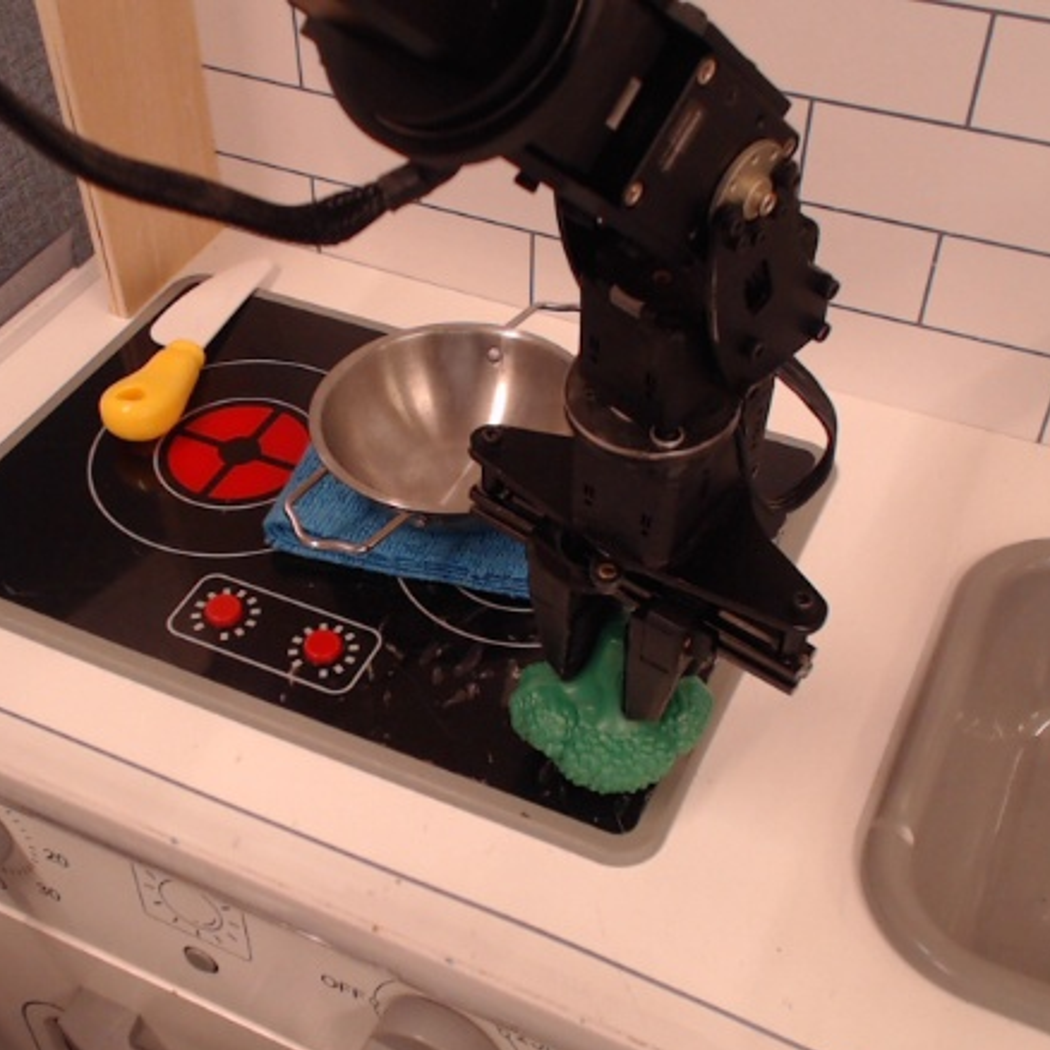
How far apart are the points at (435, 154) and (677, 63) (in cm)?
5.4
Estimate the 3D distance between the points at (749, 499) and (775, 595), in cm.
3.1
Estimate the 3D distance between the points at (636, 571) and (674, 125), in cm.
15.4
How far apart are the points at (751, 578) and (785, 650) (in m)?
0.021
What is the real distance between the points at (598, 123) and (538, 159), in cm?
1.3
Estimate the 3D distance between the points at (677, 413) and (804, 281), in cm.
3.8
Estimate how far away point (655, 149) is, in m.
0.243
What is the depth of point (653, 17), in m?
0.233
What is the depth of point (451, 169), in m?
0.216
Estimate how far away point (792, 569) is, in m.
0.353
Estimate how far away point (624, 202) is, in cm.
24.6
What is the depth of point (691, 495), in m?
0.342
